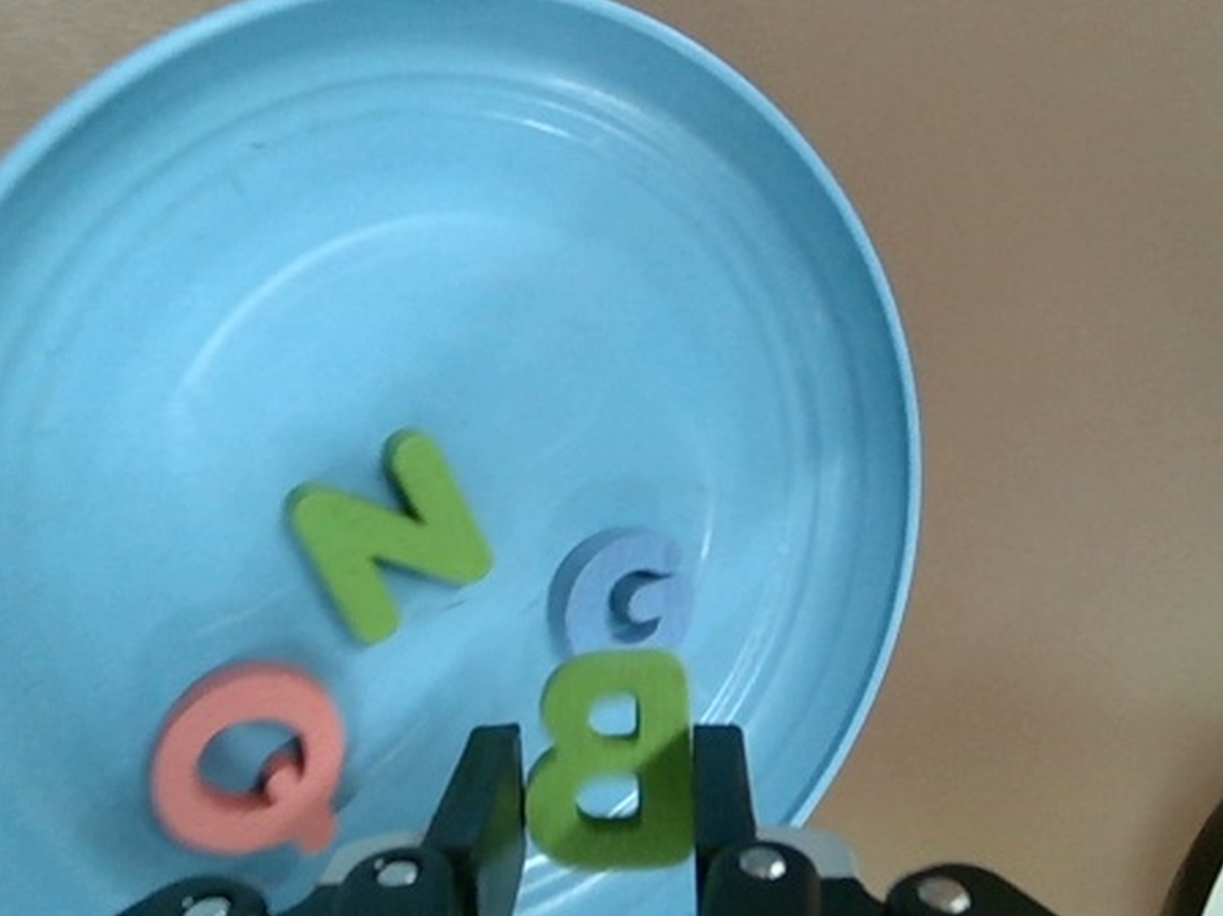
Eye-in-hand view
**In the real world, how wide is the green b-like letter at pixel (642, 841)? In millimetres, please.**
21 millimetres or so.

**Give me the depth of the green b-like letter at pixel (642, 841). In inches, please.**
Depth: 5.9 inches.

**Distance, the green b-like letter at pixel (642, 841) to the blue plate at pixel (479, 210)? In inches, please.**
roughly 4.7 inches

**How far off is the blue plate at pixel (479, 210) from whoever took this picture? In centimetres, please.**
About 20.5 centimetres.

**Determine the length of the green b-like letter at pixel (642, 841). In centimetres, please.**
It's 3.0 centimetres long.

